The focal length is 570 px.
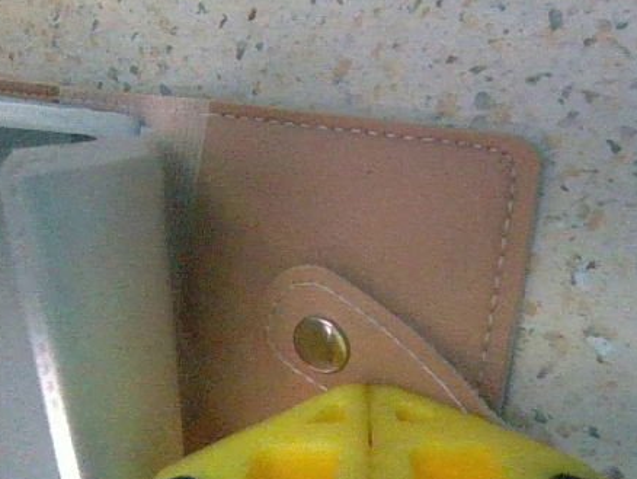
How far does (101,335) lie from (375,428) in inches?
1.90

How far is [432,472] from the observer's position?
0.240 ft

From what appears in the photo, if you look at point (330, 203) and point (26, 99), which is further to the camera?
point (26, 99)

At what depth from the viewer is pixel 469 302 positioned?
9.0 cm

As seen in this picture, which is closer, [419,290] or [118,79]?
[419,290]

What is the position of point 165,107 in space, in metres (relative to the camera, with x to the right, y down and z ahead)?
(-0.030, -0.026, 0.114)

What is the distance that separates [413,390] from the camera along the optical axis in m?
0.09

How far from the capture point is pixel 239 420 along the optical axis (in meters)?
0.11

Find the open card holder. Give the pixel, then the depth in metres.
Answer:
[377, 227], 0.095 metres

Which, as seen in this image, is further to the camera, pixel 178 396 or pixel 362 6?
pixel 178 396

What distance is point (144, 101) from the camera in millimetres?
118

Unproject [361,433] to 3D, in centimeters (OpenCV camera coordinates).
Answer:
(0.6, 2.5, 7.5)

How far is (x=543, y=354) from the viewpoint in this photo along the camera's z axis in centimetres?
8.6

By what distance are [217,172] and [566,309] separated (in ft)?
0.22

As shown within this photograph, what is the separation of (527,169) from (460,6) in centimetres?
2.8

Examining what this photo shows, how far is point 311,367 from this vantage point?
0.10m

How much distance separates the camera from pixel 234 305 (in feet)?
0.36
